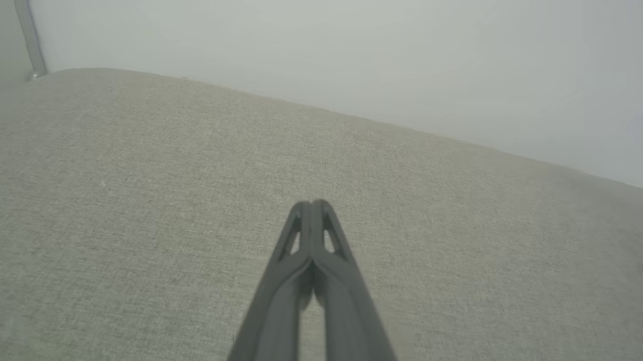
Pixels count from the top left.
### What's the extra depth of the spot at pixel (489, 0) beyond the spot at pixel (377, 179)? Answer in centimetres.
19.6 centimeters.

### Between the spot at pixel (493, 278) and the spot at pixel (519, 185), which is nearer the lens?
The spot at pixel (493, 278).

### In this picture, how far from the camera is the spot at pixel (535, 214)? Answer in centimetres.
33.8 centimeters.

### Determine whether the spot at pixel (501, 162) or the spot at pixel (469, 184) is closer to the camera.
The spot at pixel (469, 184).

